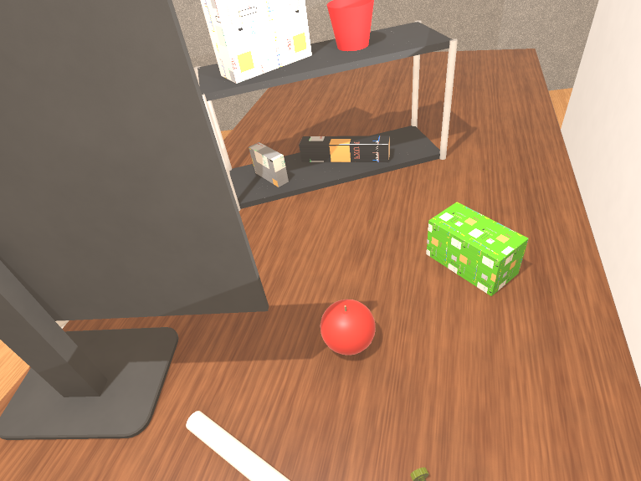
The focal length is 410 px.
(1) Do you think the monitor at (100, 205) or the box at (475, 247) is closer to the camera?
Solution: the monitor
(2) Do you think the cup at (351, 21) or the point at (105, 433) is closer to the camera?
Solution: the point at (105, 433)
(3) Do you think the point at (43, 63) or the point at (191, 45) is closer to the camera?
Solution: the point at (43, 63)
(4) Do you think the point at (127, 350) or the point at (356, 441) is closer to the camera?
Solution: the point at (356, 441)
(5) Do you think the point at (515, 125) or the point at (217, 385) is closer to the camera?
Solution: the point at (217, 385)
